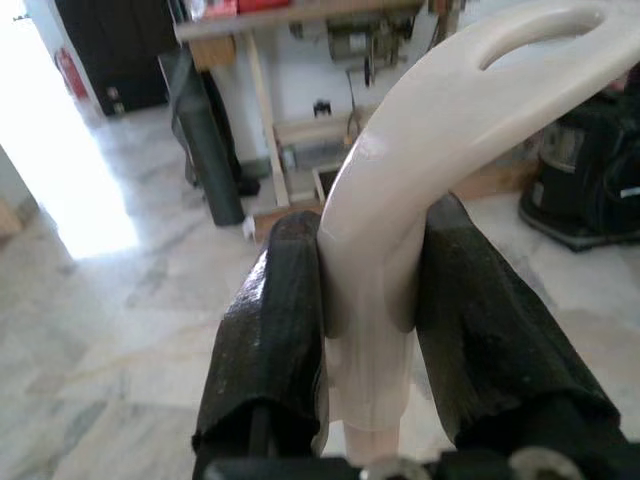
- the surface at 418,276 range from camera: 7.6 centimeters
- the surface at 506,457 range from camera: 8.9 centimeters
- the surface at 167,421 range from camera: 92.7 centimeters
- the surface at 624,138 range from camera: 101.4 centimeters
- the surface at 639,196 range from camera: 107.6 centimeters
- the surface at 122,411 range from camera: 96.2 centimeters
- Euclidean distance the surface at 589,456 to the surface at 418,276: 5.3 centimeters
- viewer distance to the surface at 589,456: 8.3 centimeters
